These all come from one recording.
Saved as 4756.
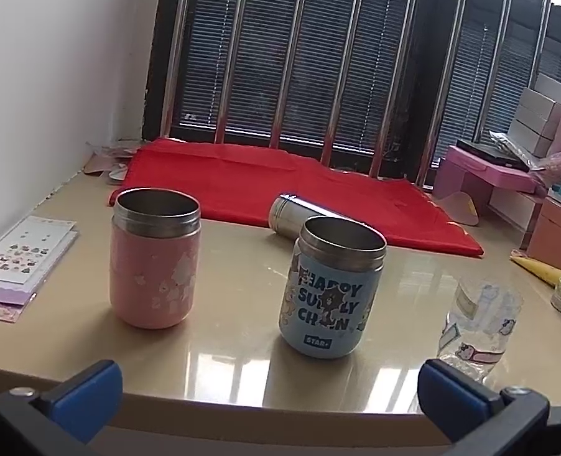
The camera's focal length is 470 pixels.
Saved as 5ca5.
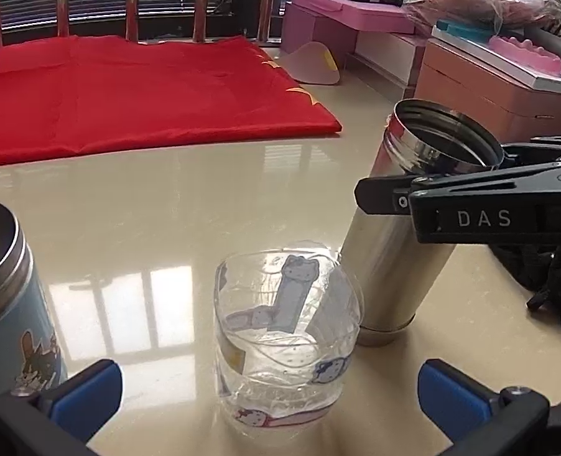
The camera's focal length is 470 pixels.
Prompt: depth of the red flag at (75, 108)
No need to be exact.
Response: approx. 52 cm

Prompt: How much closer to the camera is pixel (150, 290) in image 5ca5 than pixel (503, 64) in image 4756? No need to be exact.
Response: 79 cm

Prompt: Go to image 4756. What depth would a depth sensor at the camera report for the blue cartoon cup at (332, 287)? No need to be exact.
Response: approx. 38 cm

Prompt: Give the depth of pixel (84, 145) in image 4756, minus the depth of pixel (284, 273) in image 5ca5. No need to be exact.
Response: 63 cm

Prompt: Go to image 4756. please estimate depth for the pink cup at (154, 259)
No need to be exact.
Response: approx. 38 cm

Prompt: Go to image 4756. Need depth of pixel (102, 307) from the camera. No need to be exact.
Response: approx. 43 cm

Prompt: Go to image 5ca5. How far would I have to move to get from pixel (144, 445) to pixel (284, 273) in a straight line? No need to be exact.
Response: approx. 12 cm

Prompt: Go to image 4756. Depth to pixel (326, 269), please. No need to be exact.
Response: approx. 38 cm

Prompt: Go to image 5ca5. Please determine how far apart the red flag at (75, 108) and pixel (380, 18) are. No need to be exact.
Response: approx. 48 cm

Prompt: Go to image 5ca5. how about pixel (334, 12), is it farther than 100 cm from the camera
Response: no

